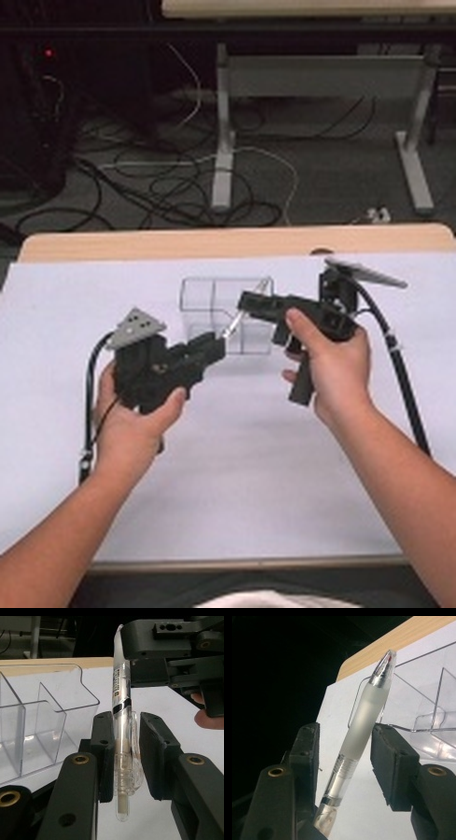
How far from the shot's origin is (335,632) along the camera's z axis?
1339 millimetres

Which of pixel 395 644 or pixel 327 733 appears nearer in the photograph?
pixel 395 644

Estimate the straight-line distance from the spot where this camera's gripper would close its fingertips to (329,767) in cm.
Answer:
30.7

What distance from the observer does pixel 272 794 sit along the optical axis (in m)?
0.059

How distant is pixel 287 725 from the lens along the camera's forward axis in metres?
1.191

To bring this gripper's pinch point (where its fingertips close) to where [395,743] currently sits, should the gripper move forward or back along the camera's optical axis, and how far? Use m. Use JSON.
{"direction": "back", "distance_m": 0.034}

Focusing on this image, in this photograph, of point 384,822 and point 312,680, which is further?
point 312,680

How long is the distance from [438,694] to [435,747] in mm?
49

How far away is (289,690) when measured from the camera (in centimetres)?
120.2

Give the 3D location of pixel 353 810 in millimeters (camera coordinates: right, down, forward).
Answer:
(14, 126, 310)

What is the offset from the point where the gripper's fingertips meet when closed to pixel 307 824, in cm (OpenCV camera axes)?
(-2.1, 5.2, 0.7)

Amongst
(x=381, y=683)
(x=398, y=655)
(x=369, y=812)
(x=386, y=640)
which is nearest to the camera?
(x=381, y=683)

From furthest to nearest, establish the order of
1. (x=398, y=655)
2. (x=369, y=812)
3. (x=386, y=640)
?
1. (x=386, y=640)
2. (x=398, y=655)
3. (x=369, y=812)

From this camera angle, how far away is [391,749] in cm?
7.5

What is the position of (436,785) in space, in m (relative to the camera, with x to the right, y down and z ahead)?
(0.028, 0.018, 0.064)

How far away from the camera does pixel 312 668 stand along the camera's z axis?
4.230 ft

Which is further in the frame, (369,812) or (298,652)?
(298,652)

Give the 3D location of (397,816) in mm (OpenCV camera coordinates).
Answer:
(64, 106, 249)

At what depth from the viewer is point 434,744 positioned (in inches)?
7.20

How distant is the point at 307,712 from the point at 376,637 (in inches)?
29.04

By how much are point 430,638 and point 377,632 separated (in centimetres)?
123.3

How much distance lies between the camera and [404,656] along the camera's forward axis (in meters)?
0.352

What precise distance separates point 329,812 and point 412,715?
0.566 ft

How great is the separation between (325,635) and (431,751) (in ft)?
4.223

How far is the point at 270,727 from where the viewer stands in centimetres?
114.1

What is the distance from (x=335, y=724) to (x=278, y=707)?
80.1cm

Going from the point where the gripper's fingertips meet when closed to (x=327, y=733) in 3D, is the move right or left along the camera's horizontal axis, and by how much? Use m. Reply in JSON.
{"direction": "left", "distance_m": 0.038}
